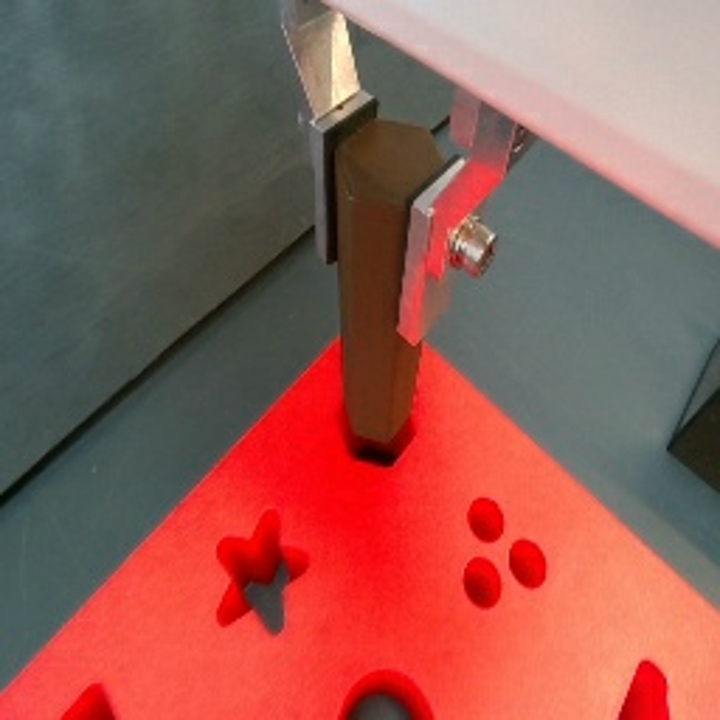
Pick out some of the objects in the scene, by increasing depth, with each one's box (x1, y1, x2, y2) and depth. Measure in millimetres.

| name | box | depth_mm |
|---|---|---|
| red board with holes | [0, 346, 720, 720] | 180 |
| black block | [669, 343, 720, 489] | 234 |

